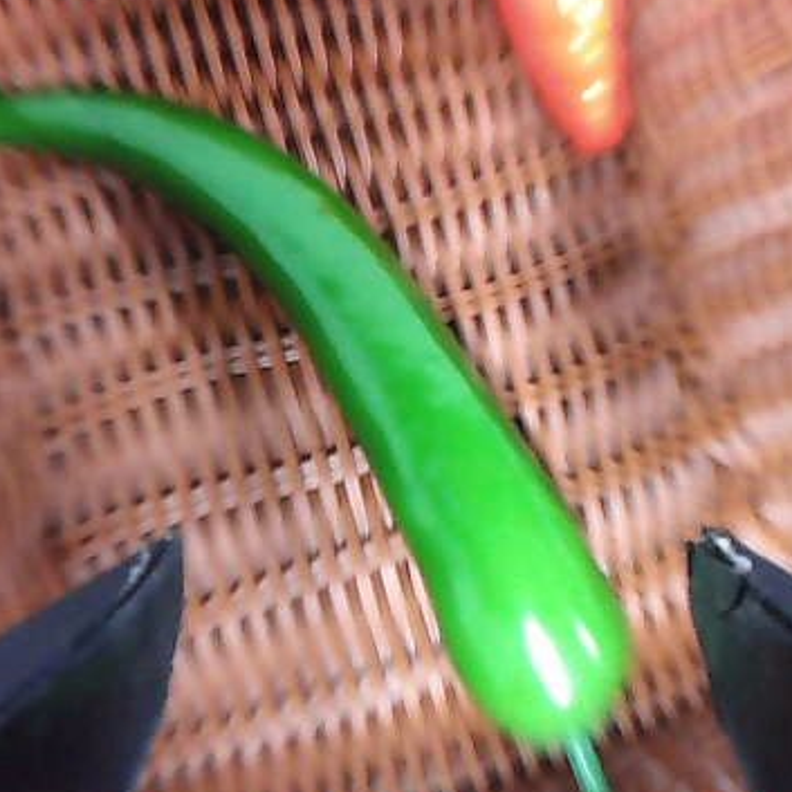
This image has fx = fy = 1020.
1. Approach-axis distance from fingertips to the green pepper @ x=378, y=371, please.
2.1 in
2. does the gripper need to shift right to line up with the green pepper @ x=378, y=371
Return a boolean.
False
